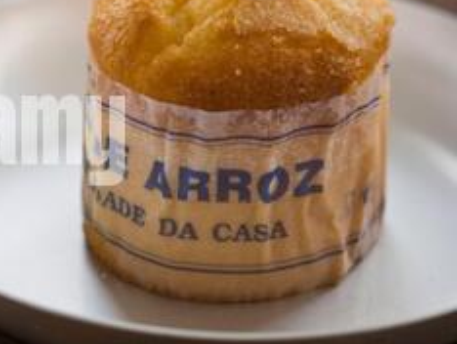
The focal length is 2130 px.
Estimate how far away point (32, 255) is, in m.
0.469
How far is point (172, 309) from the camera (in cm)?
45.0
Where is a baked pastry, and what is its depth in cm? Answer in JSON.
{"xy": [237, 116], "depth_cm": 43.0}
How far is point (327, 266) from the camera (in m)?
0.451
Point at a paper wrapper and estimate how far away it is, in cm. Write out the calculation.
Location: (233, 192)
Opposite edges: (84, 196), (381, 184)
Apparent span = sqrt((381 - 84)^2 + (196 - 184)^2) = 297 px
Actual span ≈ 6.2 cm
Distance = focal length * actual span / apparent span = 2130 * 6.2 / 297 = 44.5 cm
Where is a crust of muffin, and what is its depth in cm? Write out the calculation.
Location: (237, 22)
Opposite edges: (92, 18), (389, 22)
Apparent span = sqrt((389 - 92)^2 + (22 - 18)^2) = 297 px
Actual span ≈ 6.1 cm
Distance = focal length * actual span / apparent span = 2130 * 6.1 / 297 = 43.7 cm
